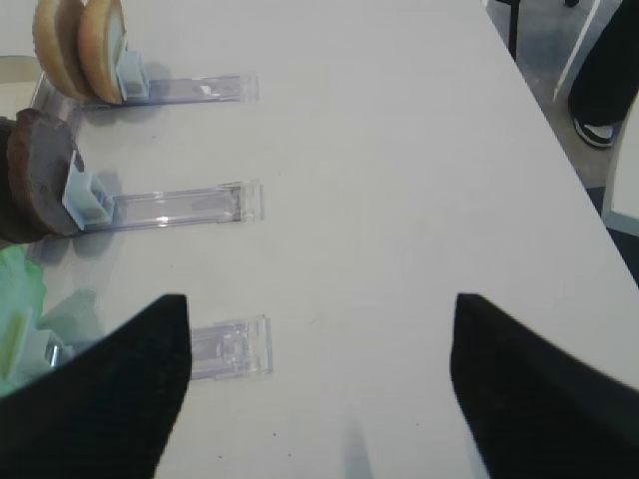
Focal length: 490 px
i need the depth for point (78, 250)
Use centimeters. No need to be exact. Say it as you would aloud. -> thirty-seven centimetres
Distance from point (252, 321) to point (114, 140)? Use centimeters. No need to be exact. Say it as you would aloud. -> twenty-three centimetres
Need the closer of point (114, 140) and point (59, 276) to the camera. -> point (59, 276)
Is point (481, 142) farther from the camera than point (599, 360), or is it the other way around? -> point (481, 142)
